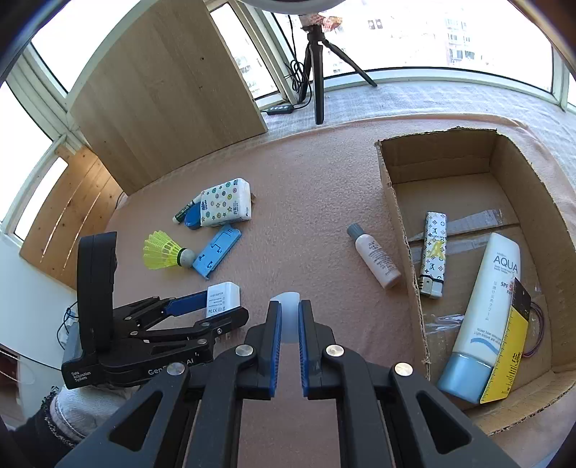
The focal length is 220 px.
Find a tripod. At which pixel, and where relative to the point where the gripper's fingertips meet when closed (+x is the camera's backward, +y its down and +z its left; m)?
(316, 72), offset (-0.165, -0.347, -0.047)

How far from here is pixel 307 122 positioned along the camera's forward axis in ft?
1.214

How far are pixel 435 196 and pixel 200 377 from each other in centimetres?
25.7

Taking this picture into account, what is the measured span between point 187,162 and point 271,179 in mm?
304

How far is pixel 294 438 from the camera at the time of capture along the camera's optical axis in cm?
14.8

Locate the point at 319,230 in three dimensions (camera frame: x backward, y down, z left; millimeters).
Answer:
(-245, -22, -33)

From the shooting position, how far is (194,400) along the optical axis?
62 millimetres

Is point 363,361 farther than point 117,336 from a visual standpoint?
No

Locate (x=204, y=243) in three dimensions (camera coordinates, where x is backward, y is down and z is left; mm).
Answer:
(-311, -10, 124)

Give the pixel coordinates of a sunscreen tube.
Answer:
(482, 316)

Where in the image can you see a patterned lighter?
(433, 259)

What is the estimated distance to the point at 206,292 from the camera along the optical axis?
0.777 feet

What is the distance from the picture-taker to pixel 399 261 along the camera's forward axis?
0.193 meters

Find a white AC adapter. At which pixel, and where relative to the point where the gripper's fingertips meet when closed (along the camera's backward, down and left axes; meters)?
(223, 298), offset (-0.092, 0.014, 0.069)

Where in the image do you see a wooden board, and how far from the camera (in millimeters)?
(165, 90), 329 millimeters

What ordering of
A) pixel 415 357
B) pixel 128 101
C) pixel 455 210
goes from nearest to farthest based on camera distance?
pixel 415 357, pixel 455 210, pixel 128 101

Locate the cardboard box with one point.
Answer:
[396, 223]

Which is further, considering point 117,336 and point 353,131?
point 353,131

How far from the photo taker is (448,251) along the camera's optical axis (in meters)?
0.172

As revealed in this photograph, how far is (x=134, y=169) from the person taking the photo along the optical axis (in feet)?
1.673

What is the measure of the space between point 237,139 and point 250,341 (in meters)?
0.441

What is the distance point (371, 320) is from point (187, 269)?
253 mm

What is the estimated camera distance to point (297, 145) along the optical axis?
338 millimetres
